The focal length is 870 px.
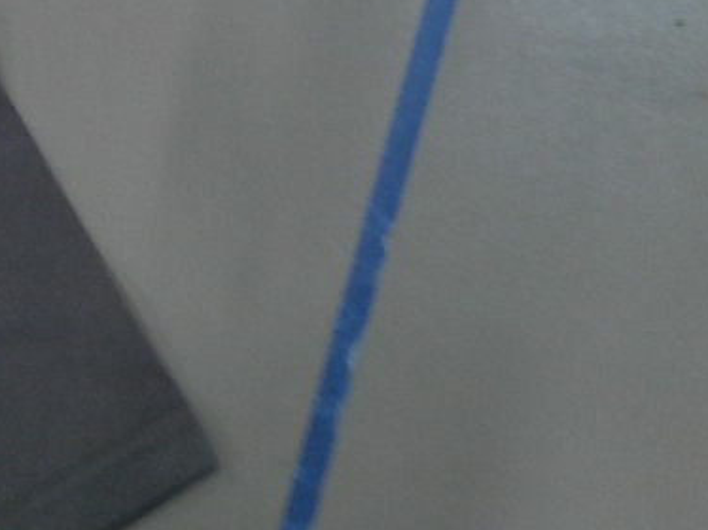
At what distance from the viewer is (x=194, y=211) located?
0.945 feet

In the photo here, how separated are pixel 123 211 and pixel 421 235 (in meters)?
0.099

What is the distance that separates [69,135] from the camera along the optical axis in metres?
0.294

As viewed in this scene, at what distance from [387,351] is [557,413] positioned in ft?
0.181

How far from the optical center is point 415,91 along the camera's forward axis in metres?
0.285

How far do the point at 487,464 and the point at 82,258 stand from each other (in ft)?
0.482

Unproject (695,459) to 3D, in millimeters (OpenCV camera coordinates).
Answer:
(102, 58, 267)

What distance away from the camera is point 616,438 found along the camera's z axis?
26.9cm

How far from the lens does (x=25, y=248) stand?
0.957ft

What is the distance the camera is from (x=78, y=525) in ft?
0.926

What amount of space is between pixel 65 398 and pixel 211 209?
0.078 meters

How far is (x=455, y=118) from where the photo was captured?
283 millimetres

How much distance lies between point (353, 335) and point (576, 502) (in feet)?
0.275

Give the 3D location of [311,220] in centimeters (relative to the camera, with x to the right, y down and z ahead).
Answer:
(-1.4, -1.5, 28.5)

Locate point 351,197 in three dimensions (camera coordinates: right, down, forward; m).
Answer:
(-0.001, -0.022, 0.284)

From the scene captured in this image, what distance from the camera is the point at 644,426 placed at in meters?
0.268

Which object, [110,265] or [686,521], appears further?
[110,265]

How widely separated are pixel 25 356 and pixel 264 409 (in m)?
0.082

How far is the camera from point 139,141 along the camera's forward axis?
0.292m
